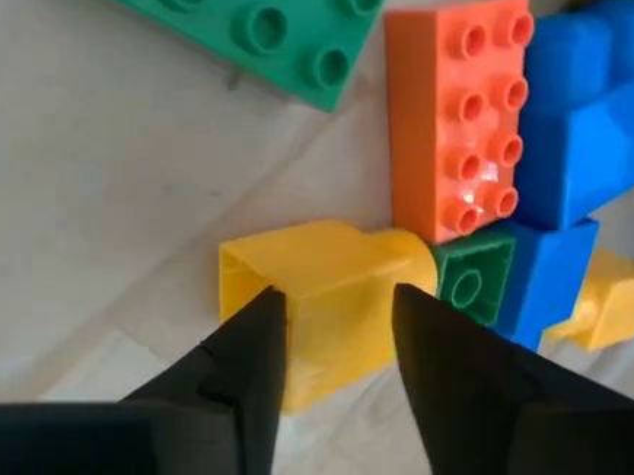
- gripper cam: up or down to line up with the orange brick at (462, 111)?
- Up.
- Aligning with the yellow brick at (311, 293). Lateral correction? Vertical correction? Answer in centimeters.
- Left 0.6 cm, up 0.8 cm.
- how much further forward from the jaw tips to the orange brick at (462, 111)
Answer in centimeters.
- 2.2 cm.
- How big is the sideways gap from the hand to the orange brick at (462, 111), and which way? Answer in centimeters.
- Right 3.2 cm.
